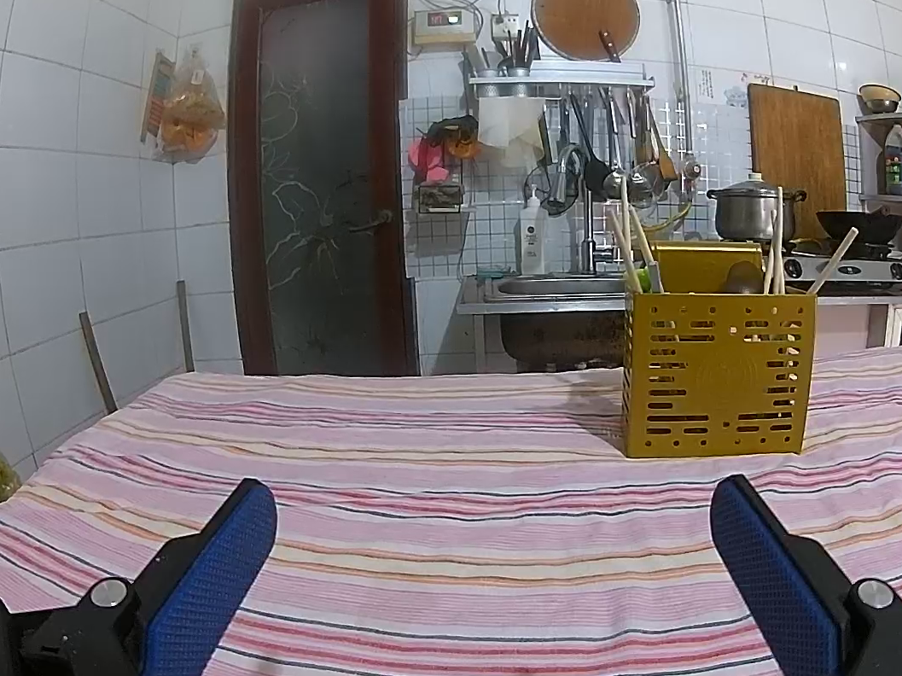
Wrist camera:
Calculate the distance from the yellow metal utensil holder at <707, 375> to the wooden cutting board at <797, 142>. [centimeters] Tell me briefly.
Estimated: 173.9 cm.
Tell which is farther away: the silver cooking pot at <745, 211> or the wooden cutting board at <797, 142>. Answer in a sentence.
The wooden cutting board is more distant.
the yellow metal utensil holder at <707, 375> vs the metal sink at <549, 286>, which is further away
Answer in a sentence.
My answer is the metal sink.
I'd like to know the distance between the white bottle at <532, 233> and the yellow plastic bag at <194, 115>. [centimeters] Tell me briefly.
~123.9 cm
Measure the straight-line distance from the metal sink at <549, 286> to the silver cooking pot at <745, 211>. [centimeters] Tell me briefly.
59.8 cm
